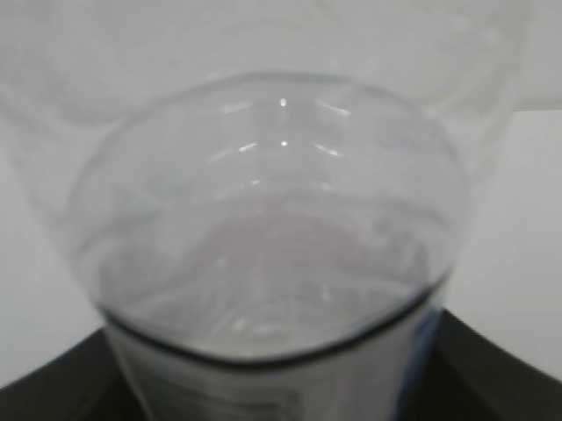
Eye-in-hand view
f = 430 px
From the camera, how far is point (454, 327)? Approx. 86 mm
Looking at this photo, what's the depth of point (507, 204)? Approx. 215 mm
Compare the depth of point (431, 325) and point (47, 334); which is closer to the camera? Point (431, 325)
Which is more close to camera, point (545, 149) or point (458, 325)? Point (458, 325)
